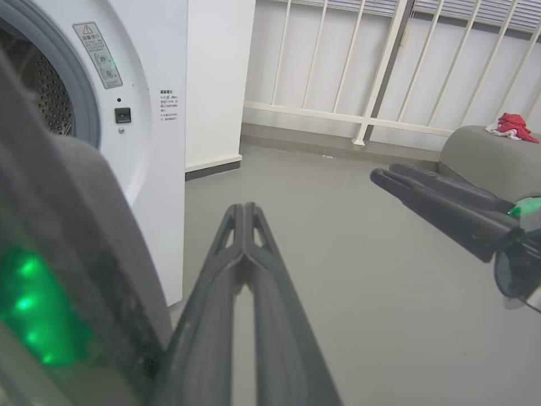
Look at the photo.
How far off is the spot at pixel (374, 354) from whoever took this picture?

Looks like 66.0 centimeters.

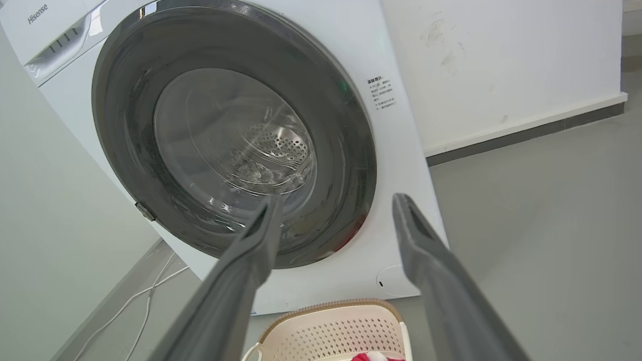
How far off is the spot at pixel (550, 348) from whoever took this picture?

Looks like 45.8 centimeters.

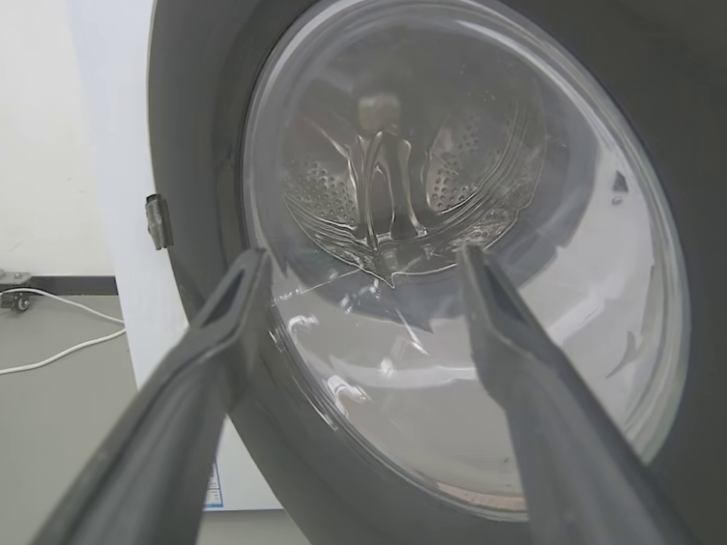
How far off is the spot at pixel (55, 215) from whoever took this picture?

Looks like 104.9 centimeters.

